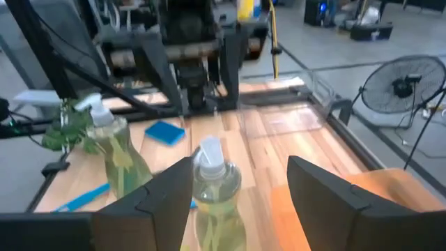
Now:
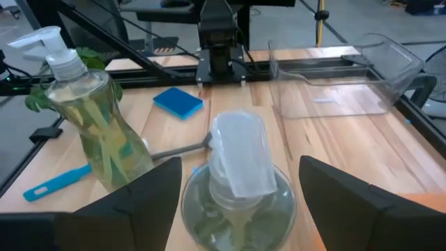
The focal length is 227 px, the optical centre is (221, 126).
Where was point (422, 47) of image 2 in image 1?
[365, 68]
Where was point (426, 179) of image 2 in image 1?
[344, 171]
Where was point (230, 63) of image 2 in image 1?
[204, 99]
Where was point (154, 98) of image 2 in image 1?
[145, 131]
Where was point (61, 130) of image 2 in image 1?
[68, 163]
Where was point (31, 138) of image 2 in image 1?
[42, 172]
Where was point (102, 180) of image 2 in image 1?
[117, 194]
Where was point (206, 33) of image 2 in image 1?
[185, 79]
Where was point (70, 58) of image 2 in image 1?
[106, 111]
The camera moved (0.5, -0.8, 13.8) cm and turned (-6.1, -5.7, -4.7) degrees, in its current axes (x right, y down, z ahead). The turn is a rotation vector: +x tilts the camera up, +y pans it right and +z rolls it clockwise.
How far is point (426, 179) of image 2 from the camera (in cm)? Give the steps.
Same point in image 1: (344, 171)
Lens distortion: small
With the camera's turn undone = (344, 171) rotated by (6.1, 5.7, 4.7) degrees = (369, 159)
Parallax in x = 369 - 426 = -57 px
Pixels from centre = 369 - 221 = 148 px
Depth = (focal length × move right - pixels from centre × move ahead) / parallax = (227 × 0.5 - 148 × 13.8) / (-57) = (113.5 - 2042.4) / (-57) = -1928.9 / (-57) = 33.8 cm
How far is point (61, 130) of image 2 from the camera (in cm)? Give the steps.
Same point in image 1: (68, 163)
Lens distortion: small
With the camera's turn undone = (68, 163) rotated by (6.1, 5.7, 4.7) degrees = (99, 126)
Parallax in x = 99 - 61 = 38 px
Pixels from centre = 99 - 221 = -122 px
Depth = (focal length × move right - pixels from centre × move ahead) / parallax = (227 × 0.5 - (-122) × 13.8) / 38 = (113.5 - (-1683.6)) / 38 = 1797.1 / 38 = 47.3 cm
